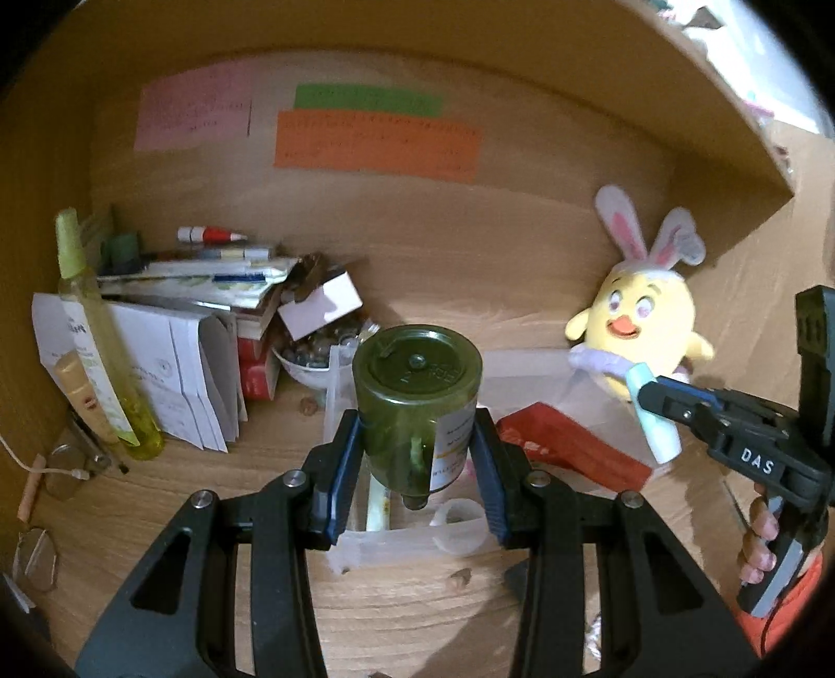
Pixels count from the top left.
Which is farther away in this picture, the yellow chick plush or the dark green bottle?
The yellow chick plush

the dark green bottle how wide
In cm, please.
About 3.5 cm

